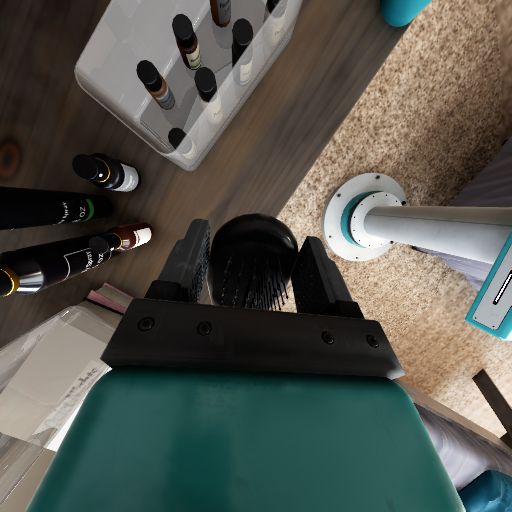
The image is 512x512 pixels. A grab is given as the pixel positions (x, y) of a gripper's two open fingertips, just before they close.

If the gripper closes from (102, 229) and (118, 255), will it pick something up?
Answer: Yes

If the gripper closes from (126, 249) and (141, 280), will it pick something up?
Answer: No

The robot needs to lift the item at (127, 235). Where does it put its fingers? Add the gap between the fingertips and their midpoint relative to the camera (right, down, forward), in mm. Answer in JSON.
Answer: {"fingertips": [[109, 222], [126, 256]], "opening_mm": 47, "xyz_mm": [-182, -21, 240]}

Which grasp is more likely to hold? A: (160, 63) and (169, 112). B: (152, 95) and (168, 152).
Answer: A

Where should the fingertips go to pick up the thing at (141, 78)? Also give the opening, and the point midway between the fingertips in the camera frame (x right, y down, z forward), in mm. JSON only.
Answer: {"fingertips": [[145, 100], [172, 77]], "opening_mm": 46, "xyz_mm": [-127, -218, 238]}

